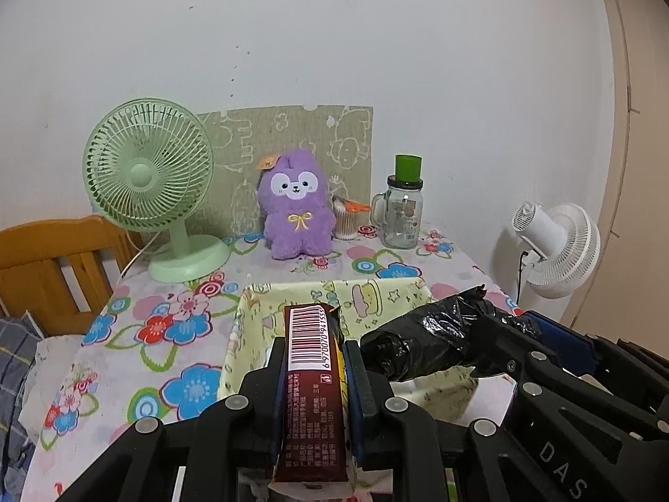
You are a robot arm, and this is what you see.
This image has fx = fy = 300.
Q: To pick up the purple plush toy at (300, 222), how wide is it across, in centimeters? Return JSON.
A: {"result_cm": 12.0}
Q: What distance is the green fan at (147, 159) from the camera at, in centimeters? Return JSON.
A: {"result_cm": 34.7}
Q: Estimate depth: the green lid at (407, 165). Use centimeters. Return JSON.
A: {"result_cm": 50.6}
